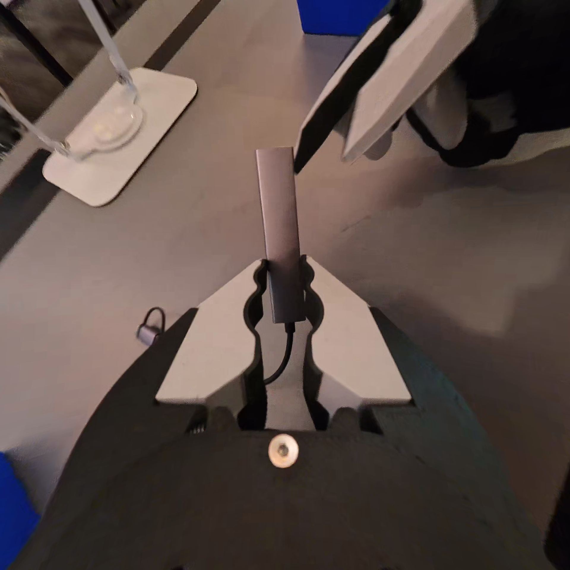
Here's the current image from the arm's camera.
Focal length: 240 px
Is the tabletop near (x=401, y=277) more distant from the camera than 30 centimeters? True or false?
false
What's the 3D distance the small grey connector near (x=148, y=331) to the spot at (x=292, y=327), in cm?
15.7
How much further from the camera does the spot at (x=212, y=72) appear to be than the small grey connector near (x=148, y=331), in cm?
11.2
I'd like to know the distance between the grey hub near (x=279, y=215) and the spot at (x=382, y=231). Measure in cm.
11.6
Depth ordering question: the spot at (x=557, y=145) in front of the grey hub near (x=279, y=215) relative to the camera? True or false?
false
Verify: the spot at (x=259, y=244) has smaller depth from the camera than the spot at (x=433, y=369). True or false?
false
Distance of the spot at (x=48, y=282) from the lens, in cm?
28.7
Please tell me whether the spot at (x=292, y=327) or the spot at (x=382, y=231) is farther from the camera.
spot at (x=382, y=231)
